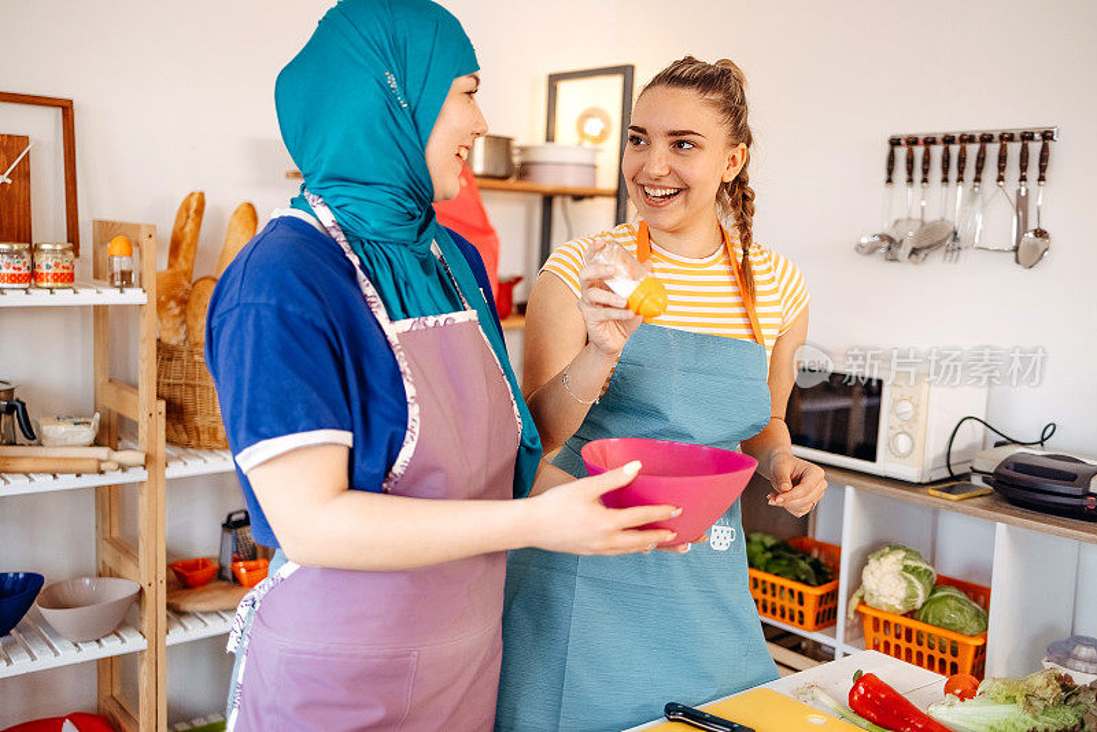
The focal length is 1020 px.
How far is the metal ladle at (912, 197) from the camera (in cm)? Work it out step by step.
Opposite edges: (920, 138), (901, 261)
Actual size: about 35.3 cm
Size in pixels = sqrt((920 - 901)^2 + (261 - 138)^2) = 124 px
Depth = focal length * actual size / size in pixels = 1020 * 35.3 / 124 = 290.4 cm
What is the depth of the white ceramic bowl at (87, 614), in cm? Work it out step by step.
Opposite edges: (35, 601), (137, 600)
Actual size: about 23.9 cm
Size in pixels = sqrt((137 - 35)^2 + (601 - 600)^2) = 102 px
Depth = focal length * actual size / size in pixels = 1020 * 23.9 / 102 = 239.0 cm
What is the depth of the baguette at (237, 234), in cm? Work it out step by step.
Opposite edges: (239, 204), (220, 275)
Actual size: about 18.7 cm
Size in pixels = sqrt((239 - 220)^2 + (275 - 204)^2) = 73 px
Depth = focal length * actual size / size in pixels = 1020 * 18.7 / 73 = 261.3 cm
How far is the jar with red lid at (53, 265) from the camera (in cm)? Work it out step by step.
Opposite edges: (53, 242), (53, 288)
Actual size: about 10.1 cm
Size in pixels = 288 - 242 = 46 px
Depth = focal length * actual size / size in pixels = 1020 * 10.1 / 46 = 224.0 cm
